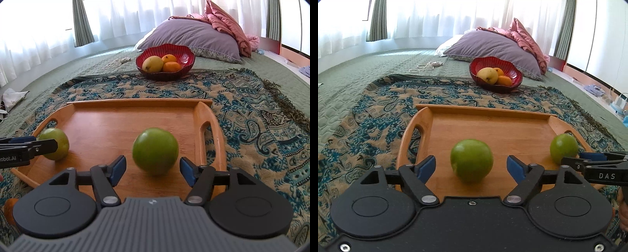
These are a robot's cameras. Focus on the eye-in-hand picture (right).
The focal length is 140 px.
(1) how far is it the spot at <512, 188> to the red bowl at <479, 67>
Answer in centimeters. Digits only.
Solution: 49.0
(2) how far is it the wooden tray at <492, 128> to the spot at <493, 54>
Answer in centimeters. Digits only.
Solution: 70.0
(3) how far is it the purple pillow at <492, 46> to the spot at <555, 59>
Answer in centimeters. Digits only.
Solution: 119.2
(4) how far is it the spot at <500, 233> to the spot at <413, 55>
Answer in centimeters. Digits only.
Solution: 119.8
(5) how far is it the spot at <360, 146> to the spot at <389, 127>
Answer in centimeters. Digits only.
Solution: 7.5
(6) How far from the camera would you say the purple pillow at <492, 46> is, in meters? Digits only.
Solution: 0.851
